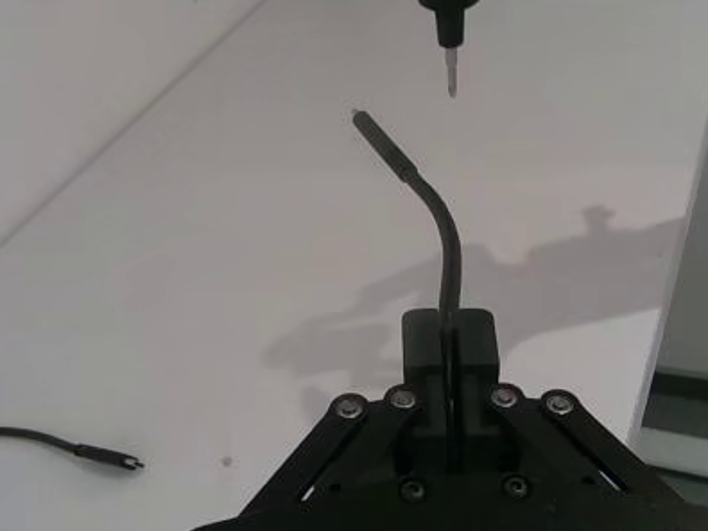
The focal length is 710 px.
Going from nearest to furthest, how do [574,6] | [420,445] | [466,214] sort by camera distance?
1. [420,445]
2. [466,214]
3. [574,6]

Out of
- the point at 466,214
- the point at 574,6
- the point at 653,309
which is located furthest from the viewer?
the point at 574,6

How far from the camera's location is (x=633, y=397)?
289 mm

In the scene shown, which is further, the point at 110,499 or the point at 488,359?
the point at 110,499

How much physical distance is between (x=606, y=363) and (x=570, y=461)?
190 mm

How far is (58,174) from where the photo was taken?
0.630 metres

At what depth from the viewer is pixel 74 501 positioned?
1.127 ft

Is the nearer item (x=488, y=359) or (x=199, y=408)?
(x=488, y=359)

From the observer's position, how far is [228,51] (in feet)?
2.447

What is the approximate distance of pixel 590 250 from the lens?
0.362m

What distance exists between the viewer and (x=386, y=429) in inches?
5.62

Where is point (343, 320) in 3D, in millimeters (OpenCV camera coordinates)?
(-5, 30, 383)

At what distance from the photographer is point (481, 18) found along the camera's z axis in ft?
2.004

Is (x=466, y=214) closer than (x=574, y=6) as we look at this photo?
Yes

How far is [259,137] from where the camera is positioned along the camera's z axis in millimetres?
574

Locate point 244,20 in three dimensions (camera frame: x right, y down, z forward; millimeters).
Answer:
(-119, -271, 805)

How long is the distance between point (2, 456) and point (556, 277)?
0.303 metres

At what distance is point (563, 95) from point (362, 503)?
426 mm

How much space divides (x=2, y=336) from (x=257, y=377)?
7.78 inches

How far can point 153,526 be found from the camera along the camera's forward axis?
0.319 m

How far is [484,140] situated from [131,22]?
38.6 cm

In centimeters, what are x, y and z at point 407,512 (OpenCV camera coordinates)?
(0.9, 3.9, 11.0)

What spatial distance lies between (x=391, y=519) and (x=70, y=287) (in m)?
0.424
